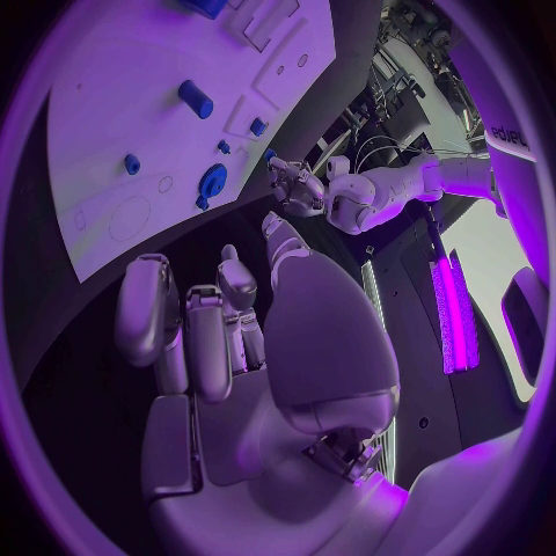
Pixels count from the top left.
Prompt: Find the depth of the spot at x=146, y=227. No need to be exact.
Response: I'd estimate 19 centimeters.

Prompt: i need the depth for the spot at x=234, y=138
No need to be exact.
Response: It's 22 centimeters away.

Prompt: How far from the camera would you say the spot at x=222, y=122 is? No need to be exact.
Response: It's roughly 17 centimeters from the lens.

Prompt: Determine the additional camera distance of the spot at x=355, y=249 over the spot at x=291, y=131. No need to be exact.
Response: About 216 centimeters.

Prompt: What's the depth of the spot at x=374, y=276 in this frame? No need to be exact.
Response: That's 218 centimeters.

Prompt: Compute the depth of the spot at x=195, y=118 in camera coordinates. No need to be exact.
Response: I'd say 13 centimeters.

